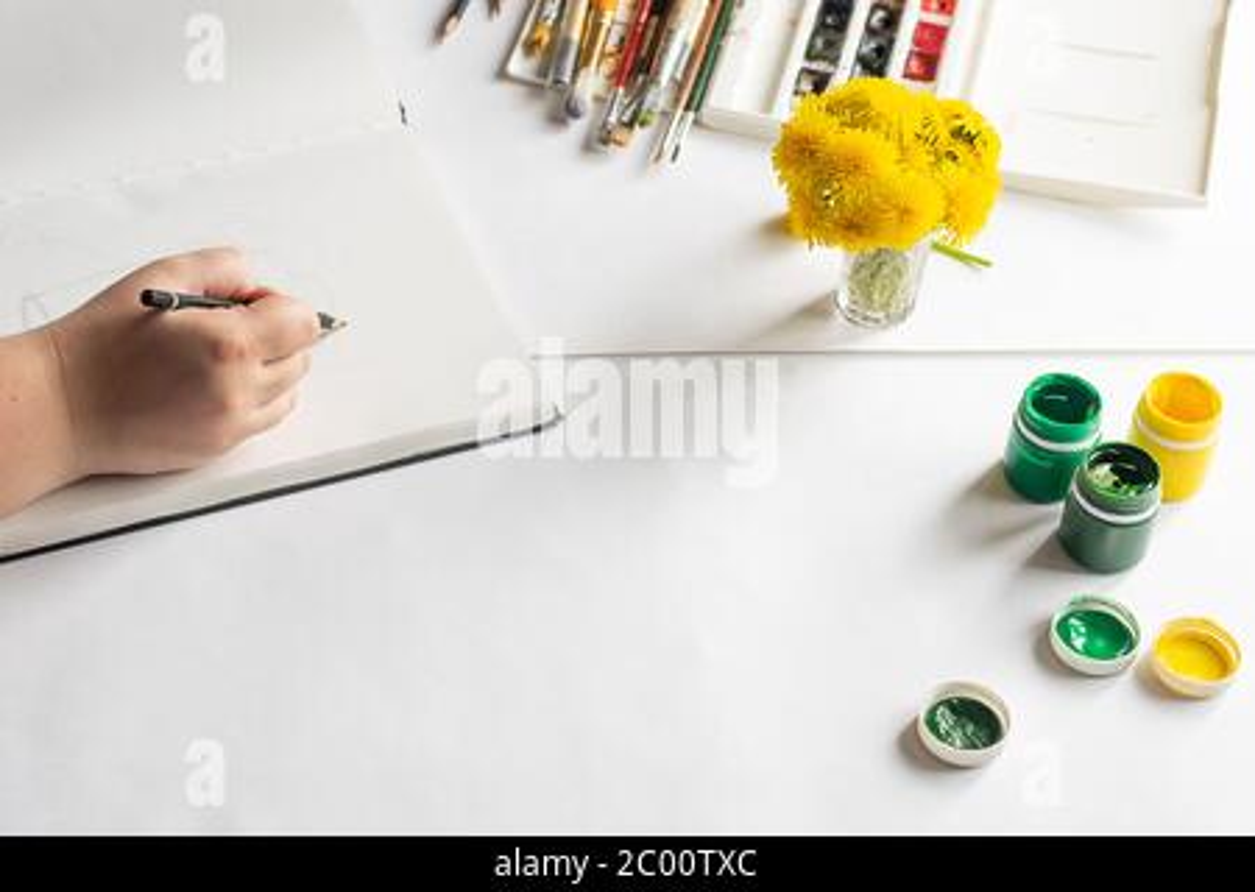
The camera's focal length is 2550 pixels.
The open jar of green paint at (x=1111, y=508) — how wide is it in reality? In inches, please. Return JSON.

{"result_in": 1.3}

How long is the black pencil at (x=216, y=305), as best you can tell? In inches, please. Return JSON.

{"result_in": 3.2}

Hey, how wide's the green paint jar at (x=1052, y=436)? In inches, please. Return JSON.

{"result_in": 1.2}

I'm curious how wide the clear glass jar vase is. In inches, please. Return JSON.

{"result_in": 1.8}

I'm wondering whether the paint jar at (x=1178, y=430) is less wide than 0.65in. Return JSON.

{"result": false}

What's the depth to the clear glass jar vase? In inches, please. Return JSON.

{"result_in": 41.1}

what is distance between the open jar of green paint at (x=1111, y=508) and the dandelion bouquet at (x=888, y=185)
In inches, please. Return JSON.

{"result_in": 6.0}

